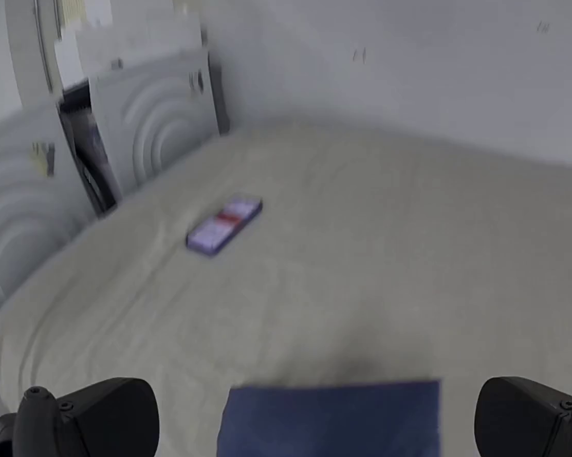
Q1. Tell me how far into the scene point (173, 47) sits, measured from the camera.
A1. I'd say 0.94 m.

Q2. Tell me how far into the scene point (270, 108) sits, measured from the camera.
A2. I'd say 1.22 m.

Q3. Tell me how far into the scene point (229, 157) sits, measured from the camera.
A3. I'd say 0.86 m.

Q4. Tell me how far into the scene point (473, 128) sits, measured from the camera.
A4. I'd say 0.87 m.

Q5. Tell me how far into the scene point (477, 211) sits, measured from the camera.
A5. I'd say 0.53 m.

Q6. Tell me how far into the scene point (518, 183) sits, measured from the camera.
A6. I'd say 0.61 m.

